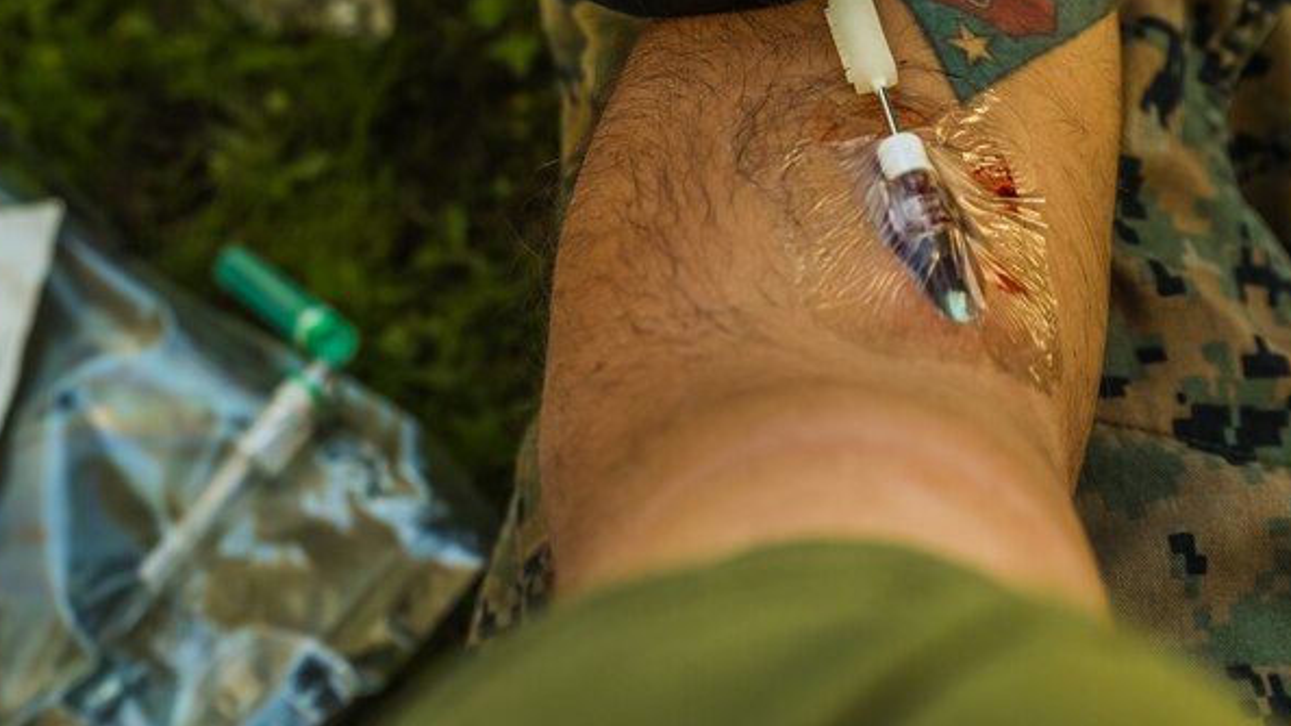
The range from the camera to the white tube connector @ 857,27 is 16.9 inches.
The green needle cap @ 285,307 is approximately 0.5 inches in width.
As the crow flies, the green needle cap @ 285,307 to the white tube connector @ 857,27 is 8.7 inches.
At its longest, the green needle cap @ 285,307 measures roughly 1.7 inches.
